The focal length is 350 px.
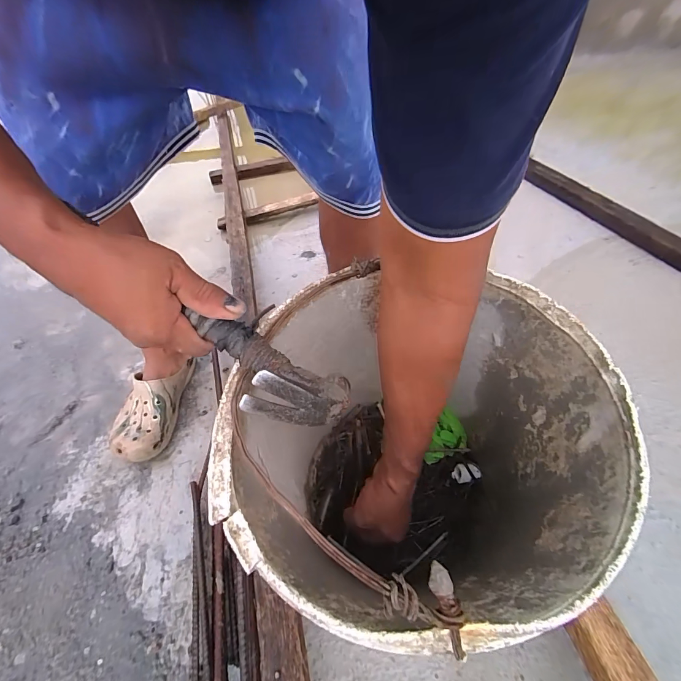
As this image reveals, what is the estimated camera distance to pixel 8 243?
226 mm

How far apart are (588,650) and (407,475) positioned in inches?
11.68

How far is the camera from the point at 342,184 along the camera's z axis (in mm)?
443

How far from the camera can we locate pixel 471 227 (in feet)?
0.721

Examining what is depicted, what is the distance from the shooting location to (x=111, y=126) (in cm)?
43.5

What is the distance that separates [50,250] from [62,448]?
0.648m

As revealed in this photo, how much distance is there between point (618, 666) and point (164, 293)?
23.22 inches

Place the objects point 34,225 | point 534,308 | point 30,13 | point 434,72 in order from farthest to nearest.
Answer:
1. point 30,13
2. point 534,308
3. point 34,225
4. point 434,72

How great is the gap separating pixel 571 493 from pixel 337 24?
510 millimetres

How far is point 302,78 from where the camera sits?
0.385 m

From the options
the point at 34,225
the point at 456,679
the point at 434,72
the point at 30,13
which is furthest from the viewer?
the point at 456,679

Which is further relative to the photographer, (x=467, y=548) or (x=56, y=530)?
(x=56, y=530)

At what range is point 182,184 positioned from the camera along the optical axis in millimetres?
1371

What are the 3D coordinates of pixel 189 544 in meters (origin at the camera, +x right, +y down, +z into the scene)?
(-0.241, 0.326, 0.560)

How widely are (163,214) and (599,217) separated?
1.478m

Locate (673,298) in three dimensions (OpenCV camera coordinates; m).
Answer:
(0.837, -0.106, 0.880)

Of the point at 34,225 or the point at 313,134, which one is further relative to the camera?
the point at 313,134

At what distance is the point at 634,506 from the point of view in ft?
0.743

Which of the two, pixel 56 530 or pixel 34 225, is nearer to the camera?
pixel 34 225

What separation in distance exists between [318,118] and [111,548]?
703 mm

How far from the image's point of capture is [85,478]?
64.9 cm

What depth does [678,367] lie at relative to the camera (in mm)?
916

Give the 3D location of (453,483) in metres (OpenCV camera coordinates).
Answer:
(0.169, 0.214, 0.524)
